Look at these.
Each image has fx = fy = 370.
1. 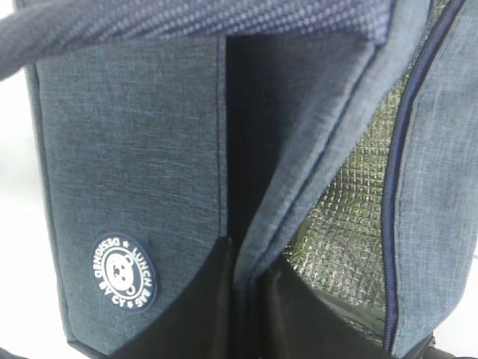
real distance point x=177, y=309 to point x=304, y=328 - 1.0 inches
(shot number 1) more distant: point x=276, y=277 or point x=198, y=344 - point x=276, y=277
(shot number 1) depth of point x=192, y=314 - 3.0 inches
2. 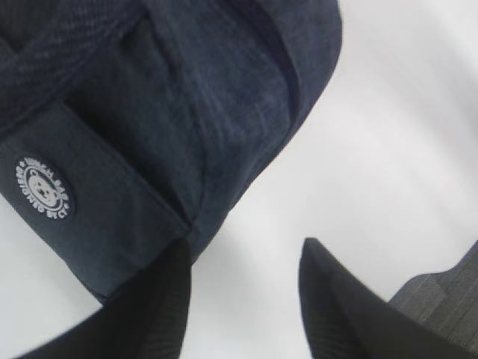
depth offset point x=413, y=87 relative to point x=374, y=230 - 2.6 inches
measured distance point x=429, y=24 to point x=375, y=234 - 11.0 inches
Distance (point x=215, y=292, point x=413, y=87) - 12.3 inches
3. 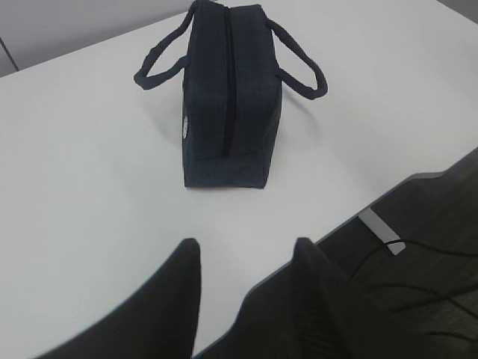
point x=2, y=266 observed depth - 18.1 inches
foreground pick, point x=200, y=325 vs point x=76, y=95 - point x=200, y=325
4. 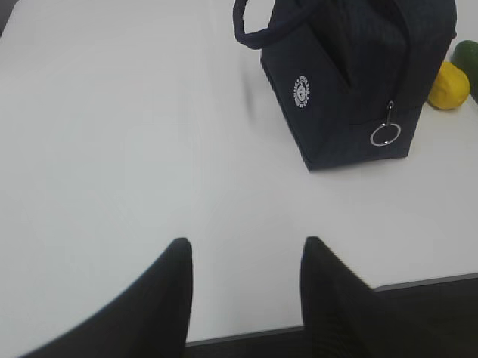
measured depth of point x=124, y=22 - 18.8 inches
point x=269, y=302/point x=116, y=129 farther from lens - point x=116, y=129
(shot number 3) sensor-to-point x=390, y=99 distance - 25.5 inches
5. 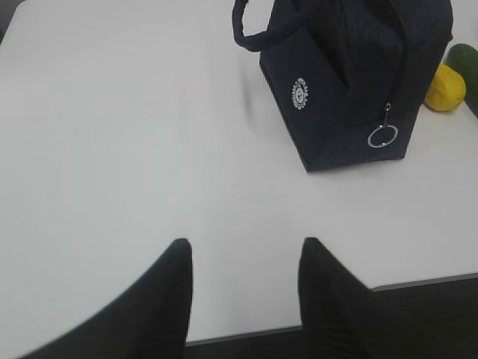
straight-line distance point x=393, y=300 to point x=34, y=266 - 12.7 inches
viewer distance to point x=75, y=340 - 2.6 inches
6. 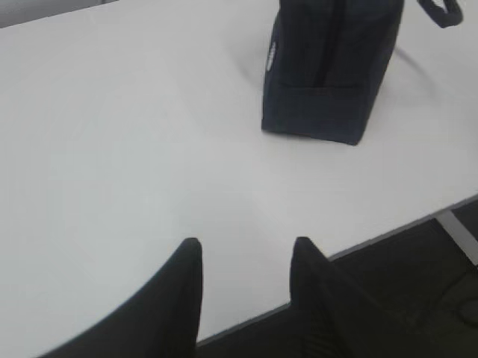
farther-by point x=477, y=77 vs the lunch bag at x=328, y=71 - 6.0 inches
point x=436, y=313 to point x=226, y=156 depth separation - 23.5 inches
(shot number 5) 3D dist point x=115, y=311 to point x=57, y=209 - 12.8 inches
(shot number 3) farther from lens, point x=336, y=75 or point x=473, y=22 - point x=473, y=22
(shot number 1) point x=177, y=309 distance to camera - 3.1 inches
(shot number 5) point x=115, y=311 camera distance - 3.1 inches
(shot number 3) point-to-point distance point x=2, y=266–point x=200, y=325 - 10.1 inches
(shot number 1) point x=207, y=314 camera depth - 3.0 inches
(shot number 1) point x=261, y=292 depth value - 3.5 inches
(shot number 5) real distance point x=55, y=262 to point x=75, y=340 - 12.2 inches
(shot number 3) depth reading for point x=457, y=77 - 27.0 inches
